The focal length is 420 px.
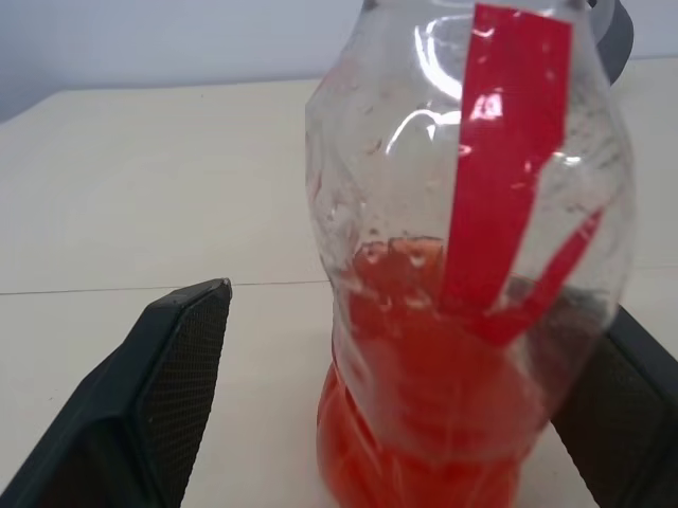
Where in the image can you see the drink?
(424,423)

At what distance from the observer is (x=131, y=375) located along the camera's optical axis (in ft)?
0.20

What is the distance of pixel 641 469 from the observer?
0.07 metres

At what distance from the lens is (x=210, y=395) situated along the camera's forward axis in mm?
84

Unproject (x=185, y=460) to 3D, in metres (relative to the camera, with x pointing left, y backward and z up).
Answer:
(0.026, -0.071, -0.035)

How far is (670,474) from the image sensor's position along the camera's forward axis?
0.06m

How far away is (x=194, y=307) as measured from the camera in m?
0.08

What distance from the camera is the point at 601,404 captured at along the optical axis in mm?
70

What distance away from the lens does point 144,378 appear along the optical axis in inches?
2.38

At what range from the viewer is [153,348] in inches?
2.54

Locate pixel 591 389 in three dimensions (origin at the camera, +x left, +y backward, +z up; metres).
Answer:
(-0.044, -0.072, -0.024)
